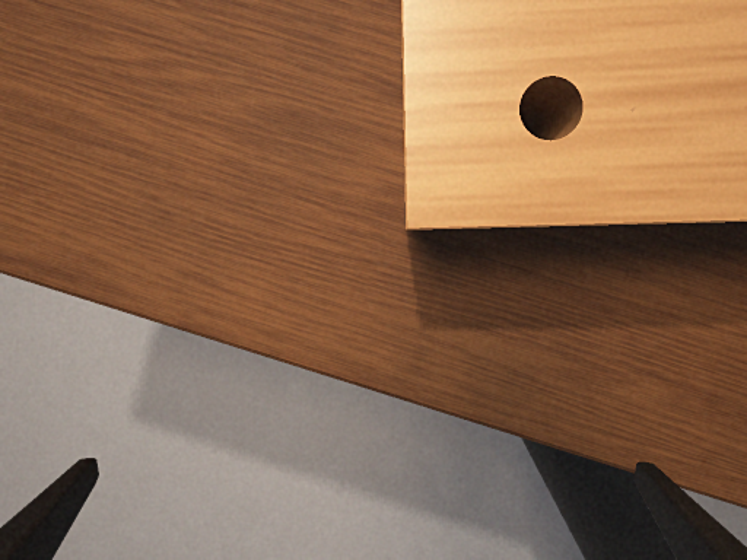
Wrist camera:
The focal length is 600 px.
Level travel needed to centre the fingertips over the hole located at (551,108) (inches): 4
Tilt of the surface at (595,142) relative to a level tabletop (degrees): 0
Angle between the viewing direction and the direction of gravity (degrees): 7
